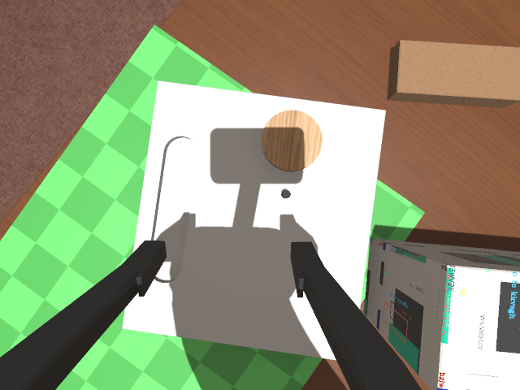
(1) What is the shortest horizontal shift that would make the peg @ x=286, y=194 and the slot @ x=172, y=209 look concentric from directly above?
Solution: About 9.4 cm.
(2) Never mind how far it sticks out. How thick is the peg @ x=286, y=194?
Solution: About 0.7 cm.
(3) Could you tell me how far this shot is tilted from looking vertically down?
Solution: About 2°.
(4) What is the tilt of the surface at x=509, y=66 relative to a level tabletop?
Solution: About 0°.
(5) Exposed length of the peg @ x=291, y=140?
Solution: About 0.8 cm.
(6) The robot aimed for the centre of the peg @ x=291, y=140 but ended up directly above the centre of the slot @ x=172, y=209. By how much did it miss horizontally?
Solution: About 11.2 cm.
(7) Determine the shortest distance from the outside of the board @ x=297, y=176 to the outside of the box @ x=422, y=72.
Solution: About 1.3 cm.
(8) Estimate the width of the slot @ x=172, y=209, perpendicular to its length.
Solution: About 2.8 cm.
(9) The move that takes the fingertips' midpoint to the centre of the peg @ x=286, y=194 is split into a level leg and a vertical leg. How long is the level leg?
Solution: About 4.7 cm.
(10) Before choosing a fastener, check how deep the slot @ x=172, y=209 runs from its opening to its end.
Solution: About 0.6 cm.
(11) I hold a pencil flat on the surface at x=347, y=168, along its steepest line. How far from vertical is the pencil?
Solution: About 90°.
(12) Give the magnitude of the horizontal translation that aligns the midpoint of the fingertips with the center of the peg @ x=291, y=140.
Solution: About 8.4 cm.
